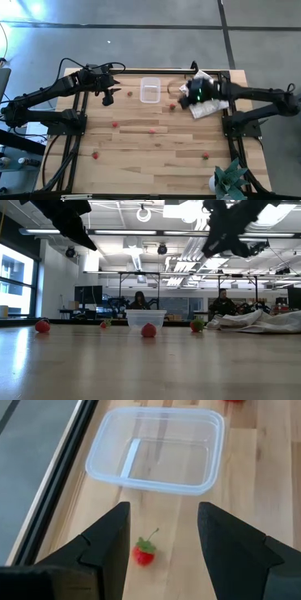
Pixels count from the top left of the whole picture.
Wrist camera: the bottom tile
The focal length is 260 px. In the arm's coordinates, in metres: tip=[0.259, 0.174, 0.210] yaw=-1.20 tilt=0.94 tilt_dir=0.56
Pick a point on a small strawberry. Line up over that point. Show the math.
Small strawberry: pixel (143, 552)
Going straight down, the gripper lands at: (205, 589)
Error right in the picture ~ -0.067 m
Error up in the picture ~ 0.042 m
Picture right, in the arm's axes = (cos(yaw), sin(yaw)) = (cos(-1.20), sin(-1.20)) = (0.362, -0.932)
Picture up, in the arm's axes = (-sin(yaw), cos(yaw)) = (0.932, 0.362)
Move = error right * picture right + error up * picture up = -0.067 * (0.362, -0.932) + 0.042 * (0.932, 0.362) = (0.015, 0.078) m
New position = tip + move = (0.259, 0.174) + (0.015, 0.078) = (0.274, 0.252) m
Length of the move = sqrt(0.015**2 + 0.078**2) = 0.079 m
Lined up before moving (within 0.02 m)? 0.079 >= 0.02, so no
